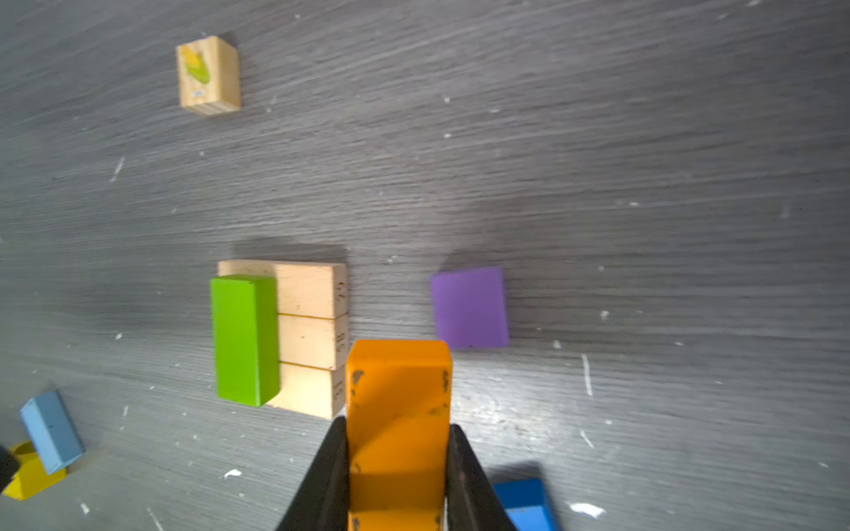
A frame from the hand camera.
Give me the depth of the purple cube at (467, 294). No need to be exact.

5 in

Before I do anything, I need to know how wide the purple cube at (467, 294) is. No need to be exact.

1 in

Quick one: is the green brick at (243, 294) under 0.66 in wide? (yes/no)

No

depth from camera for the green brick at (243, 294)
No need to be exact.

6 in

